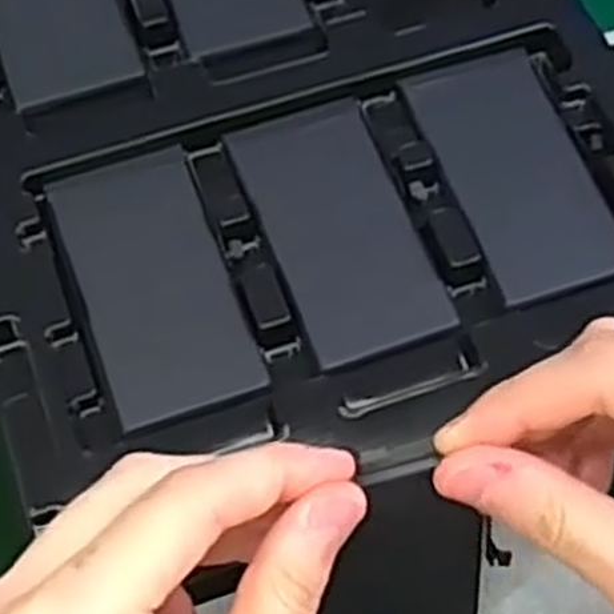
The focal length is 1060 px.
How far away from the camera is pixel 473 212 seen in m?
0.33

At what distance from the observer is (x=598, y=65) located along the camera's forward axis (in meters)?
0.36

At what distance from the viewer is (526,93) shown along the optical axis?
355 mm

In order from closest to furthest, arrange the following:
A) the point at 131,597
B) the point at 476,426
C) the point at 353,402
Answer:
the point at 131,597 → the point at 476,426 → the point at 353,402

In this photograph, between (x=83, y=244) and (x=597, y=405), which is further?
(x=83, y=244)

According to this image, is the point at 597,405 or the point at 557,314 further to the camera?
the point at 557,314

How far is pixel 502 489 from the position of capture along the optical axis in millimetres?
218

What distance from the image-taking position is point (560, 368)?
0.21 meters

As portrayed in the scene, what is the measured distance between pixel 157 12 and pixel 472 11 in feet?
0.35

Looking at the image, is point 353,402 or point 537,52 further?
point 537,52

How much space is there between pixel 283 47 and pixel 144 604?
0.729 feet

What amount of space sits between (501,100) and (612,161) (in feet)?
0.14

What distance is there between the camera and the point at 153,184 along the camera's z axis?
1.124 ft

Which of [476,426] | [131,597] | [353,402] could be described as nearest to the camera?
[131,597]

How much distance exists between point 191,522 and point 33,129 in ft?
0.60

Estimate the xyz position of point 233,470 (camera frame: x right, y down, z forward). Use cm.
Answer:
(-1.5, 3.3, 21.1)

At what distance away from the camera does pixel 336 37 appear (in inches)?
14.35

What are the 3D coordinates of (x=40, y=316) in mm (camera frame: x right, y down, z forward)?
(-77, 3, 313)

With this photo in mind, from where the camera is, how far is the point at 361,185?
0.34 m

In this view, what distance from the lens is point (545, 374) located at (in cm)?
21.6

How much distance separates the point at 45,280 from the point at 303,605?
5.89 inches

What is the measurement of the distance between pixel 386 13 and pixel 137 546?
9.27 inches

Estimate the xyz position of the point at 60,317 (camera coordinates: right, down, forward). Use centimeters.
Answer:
(-7.2, 0.3, 31.3)
